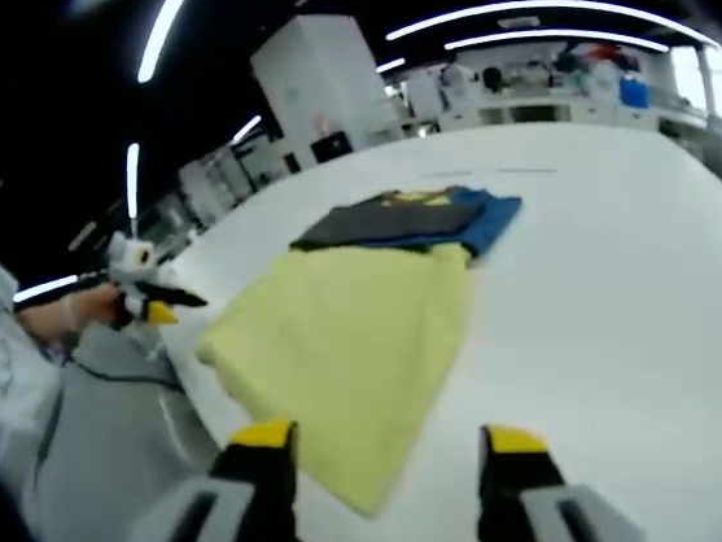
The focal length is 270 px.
Which is the far one, point (491, 359) or point (201, 206)?
Answer: point (201, 206)
Would you say point (222, 173) lies more than 140 inches from where the camera is? Write 1 for yes and 0 for no.
Answer: 1
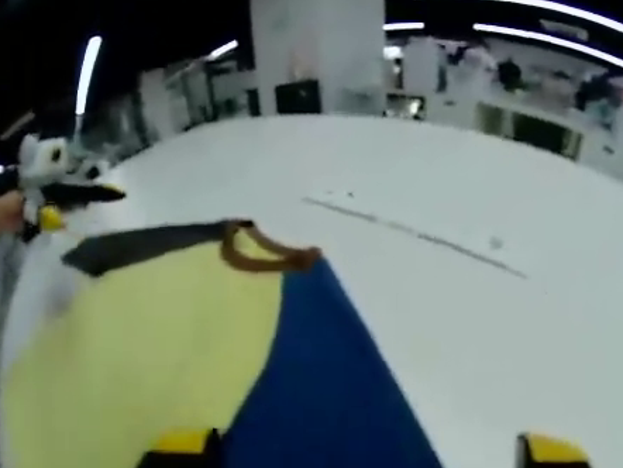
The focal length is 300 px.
Which is the far one, point (317, 288) or point (312, 367)?
Answer: point (317, 288)
Would you say point (344, 320) lies more than 5 inches from where the camera is? Write 1 for yes and 0 for no.
Answer: 1
